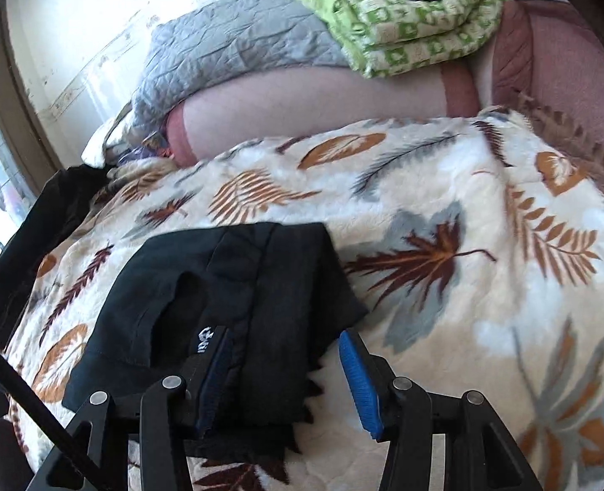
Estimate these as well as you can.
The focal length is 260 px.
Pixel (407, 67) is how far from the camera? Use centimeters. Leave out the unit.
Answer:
38.3
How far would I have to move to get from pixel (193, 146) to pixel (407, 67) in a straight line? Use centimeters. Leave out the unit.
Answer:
53.1
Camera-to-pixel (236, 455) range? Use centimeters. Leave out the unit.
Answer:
10.6
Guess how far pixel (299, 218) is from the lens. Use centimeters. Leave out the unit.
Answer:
26.9
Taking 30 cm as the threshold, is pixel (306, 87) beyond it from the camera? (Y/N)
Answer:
Y.
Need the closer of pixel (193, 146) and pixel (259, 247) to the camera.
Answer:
pixel (259, 247)
